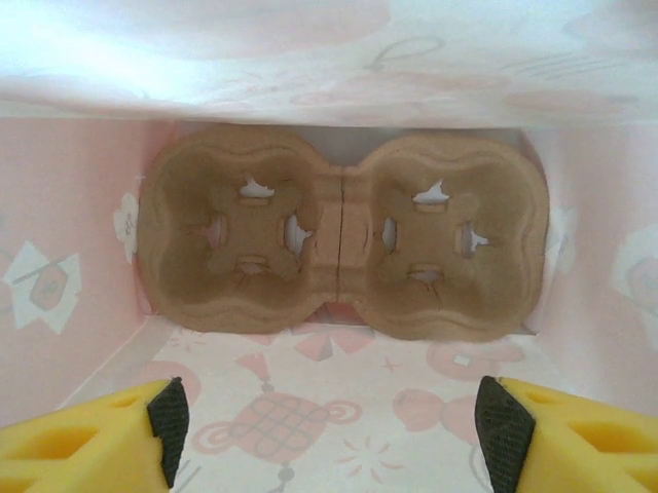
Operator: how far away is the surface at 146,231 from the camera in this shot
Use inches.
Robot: 8.3
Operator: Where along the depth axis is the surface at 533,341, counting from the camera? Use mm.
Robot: 209
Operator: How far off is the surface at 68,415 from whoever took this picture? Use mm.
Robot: 73
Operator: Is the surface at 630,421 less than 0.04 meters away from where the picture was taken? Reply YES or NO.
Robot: NO
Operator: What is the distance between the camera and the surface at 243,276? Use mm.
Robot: 240
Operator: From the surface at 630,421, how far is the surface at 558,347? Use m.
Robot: 0.138
